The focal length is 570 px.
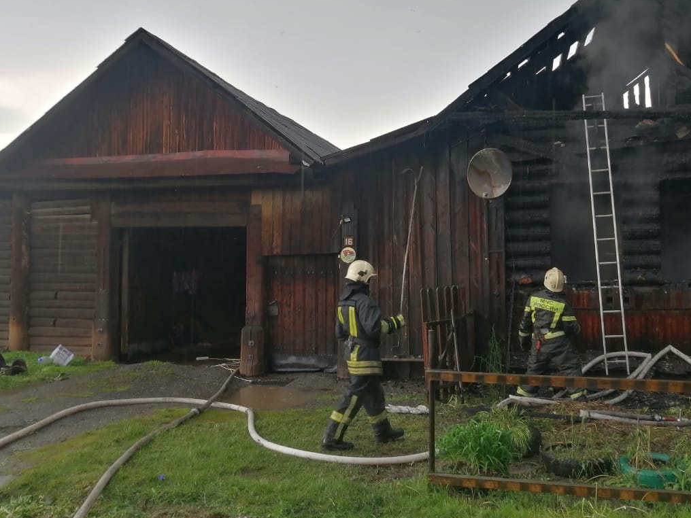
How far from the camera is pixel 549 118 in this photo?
7.58m

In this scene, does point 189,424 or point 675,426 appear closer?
point 675,426

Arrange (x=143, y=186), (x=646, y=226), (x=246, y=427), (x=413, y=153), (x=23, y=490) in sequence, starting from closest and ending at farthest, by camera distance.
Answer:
(x=23, y=490) → (x=246, y=427) → (x=646, y=226) → (x=413, y=153) → (x=143, y=186)

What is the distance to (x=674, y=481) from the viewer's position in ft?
13.6

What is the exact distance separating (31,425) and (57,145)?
7026mm

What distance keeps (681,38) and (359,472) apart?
24.6 feet

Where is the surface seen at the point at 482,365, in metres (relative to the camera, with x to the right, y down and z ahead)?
(2.05, 1.59, 8.52)

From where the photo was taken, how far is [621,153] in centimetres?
809

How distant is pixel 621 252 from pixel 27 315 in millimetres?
11370

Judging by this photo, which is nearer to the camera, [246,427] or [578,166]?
[246,427]

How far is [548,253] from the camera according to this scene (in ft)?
27.7

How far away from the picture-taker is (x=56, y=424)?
7149 mm

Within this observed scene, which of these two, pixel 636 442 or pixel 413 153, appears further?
pixel 413 153

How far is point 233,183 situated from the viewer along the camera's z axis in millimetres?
10570

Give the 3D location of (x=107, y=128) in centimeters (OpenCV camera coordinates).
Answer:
(-475, -263, 1175)

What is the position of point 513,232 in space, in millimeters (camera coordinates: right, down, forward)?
(2571, -401, 8615)

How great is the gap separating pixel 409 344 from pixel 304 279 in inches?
95.3

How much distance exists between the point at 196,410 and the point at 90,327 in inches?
218

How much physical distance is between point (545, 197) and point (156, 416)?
617 cm

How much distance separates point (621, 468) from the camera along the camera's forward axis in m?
4.46

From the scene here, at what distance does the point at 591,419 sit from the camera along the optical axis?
602 centimetres

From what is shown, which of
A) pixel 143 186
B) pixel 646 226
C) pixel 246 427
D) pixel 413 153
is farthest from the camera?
pixel 143 186

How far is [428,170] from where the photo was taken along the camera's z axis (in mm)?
9276
